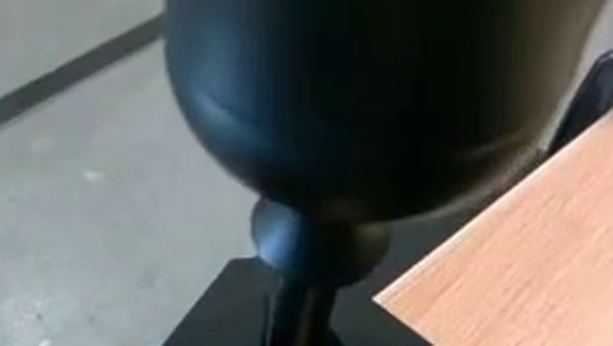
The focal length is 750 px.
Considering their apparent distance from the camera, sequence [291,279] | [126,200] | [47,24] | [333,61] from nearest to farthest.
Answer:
[333,61] → [291,279] → [126,200] → [47,24]

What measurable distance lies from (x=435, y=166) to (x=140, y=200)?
1.421 meters

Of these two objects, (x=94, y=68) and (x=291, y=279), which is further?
(x=94, y=68)

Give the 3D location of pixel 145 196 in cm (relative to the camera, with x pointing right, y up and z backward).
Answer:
(-32.0, -4.5, -145.6)

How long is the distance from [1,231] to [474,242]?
1.267m

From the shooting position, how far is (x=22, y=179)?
4.785 ft

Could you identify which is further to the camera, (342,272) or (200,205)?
(200,205)

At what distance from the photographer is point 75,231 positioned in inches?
54.96

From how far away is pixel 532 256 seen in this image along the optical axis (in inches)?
11.69

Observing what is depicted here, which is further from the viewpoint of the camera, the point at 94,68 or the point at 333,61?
the point at 94,68

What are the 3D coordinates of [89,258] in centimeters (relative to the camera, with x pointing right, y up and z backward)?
(-40.5, -16.0, -136.3)

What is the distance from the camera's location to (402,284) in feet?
0.934

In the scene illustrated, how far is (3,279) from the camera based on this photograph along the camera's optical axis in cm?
132.2

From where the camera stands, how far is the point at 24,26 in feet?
5.657

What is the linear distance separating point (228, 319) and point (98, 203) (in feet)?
4.640

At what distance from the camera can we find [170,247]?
139.0 cm

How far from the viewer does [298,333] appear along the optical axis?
0.087m

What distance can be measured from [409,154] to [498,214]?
0.820 ft

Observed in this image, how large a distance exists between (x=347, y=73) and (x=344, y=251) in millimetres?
24

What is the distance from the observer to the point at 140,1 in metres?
1.798

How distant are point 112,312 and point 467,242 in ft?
3.622

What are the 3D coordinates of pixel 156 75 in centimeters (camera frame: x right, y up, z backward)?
(-33.8, 21.8, -165.5)

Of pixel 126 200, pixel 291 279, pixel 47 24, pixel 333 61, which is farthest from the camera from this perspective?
pixel 47 24
